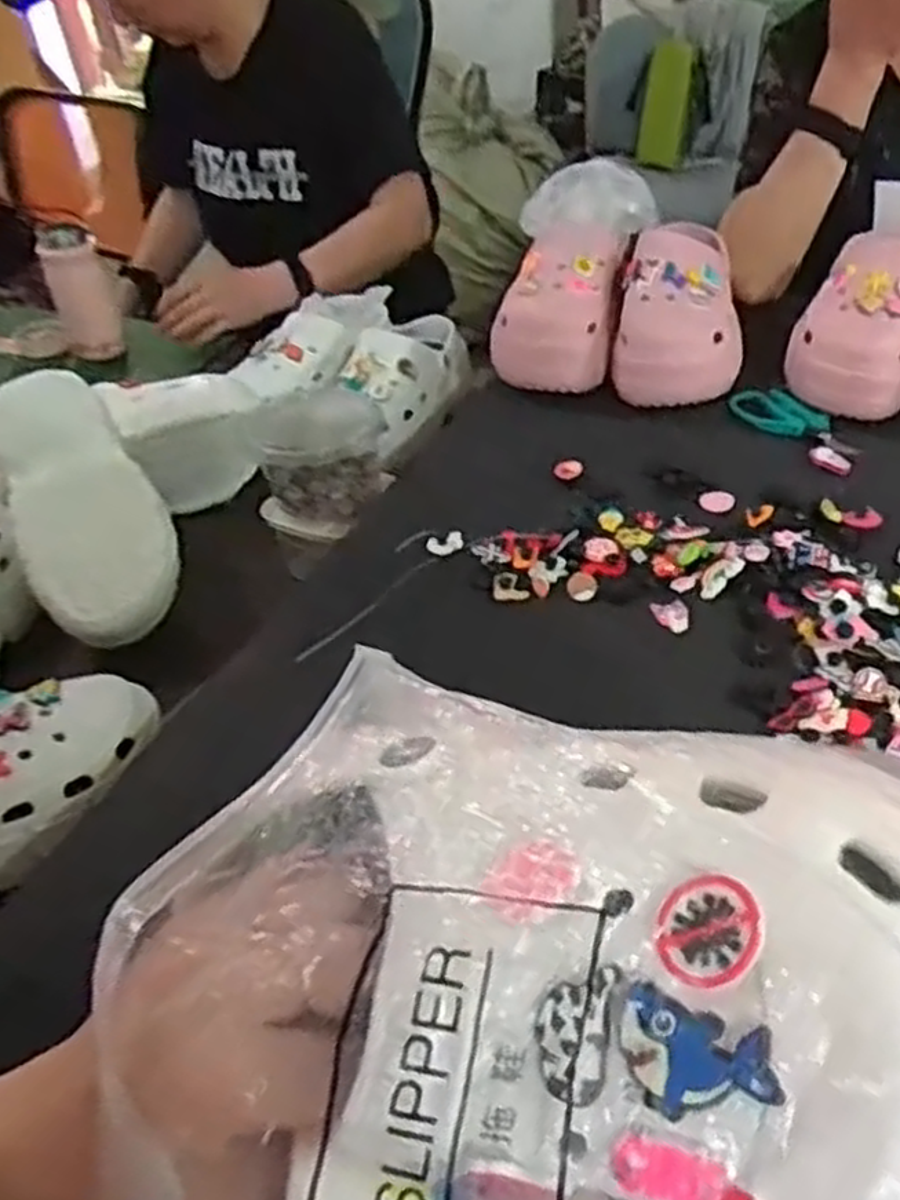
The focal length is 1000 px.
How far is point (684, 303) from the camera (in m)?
0.89
